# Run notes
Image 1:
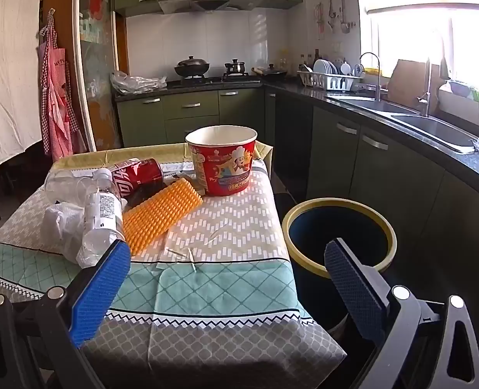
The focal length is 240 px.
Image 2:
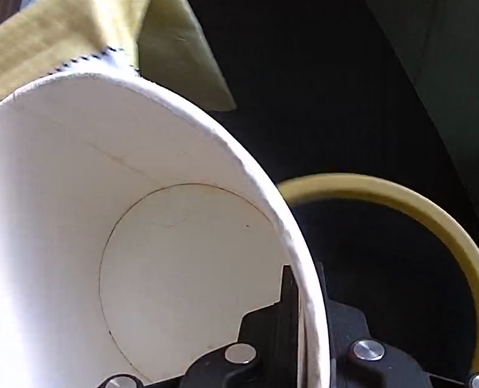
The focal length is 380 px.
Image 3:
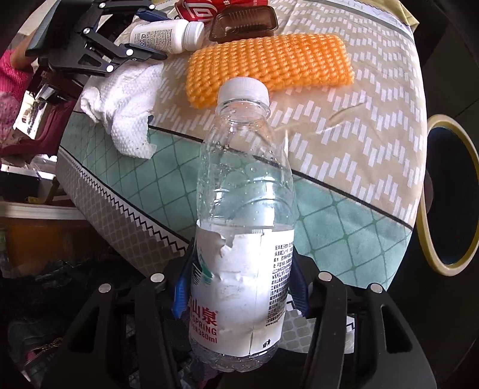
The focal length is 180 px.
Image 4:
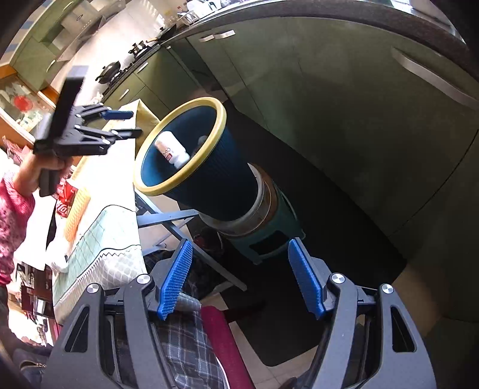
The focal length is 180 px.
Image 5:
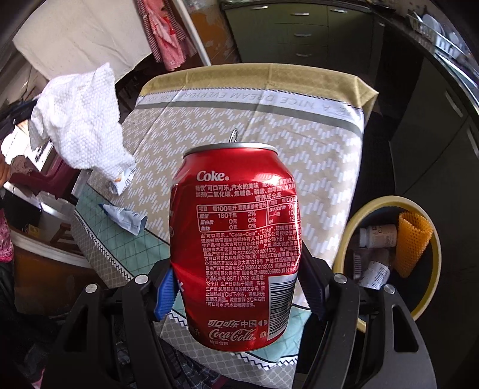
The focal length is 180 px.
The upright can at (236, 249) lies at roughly 3.2 inches from the camera.
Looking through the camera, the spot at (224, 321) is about 3.1 inches away.
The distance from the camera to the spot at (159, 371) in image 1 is 7.2 inches.
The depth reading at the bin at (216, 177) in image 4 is 12.1 inches.
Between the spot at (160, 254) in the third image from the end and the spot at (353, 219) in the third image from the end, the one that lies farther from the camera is the spot at (160, 254) in the third image from the end.
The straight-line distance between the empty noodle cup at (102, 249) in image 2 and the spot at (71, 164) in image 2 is 1.9 inches.
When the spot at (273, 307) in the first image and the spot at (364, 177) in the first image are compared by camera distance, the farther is the spot at (364, 177) in the first image.
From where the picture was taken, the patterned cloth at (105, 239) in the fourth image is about 8.7 inches away.
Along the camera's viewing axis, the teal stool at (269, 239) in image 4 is 23.0 inches out.
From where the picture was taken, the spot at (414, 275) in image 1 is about 22.4 inches away.
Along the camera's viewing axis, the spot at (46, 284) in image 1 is 9.6 inches out.
